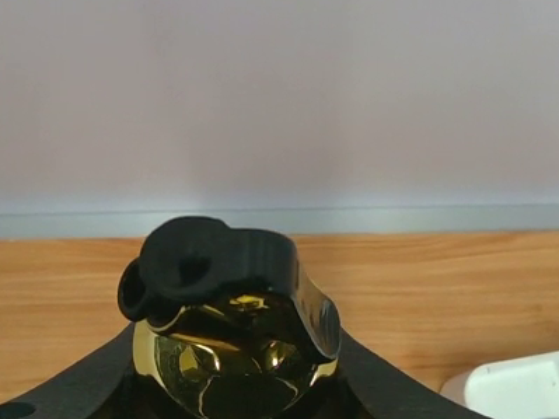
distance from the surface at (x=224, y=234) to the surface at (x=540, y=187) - 0.372 m
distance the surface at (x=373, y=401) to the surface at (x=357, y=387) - 0.007 m
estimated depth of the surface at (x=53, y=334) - 0.338 m
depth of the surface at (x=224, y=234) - 0.084 m
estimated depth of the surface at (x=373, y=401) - 0.081 m
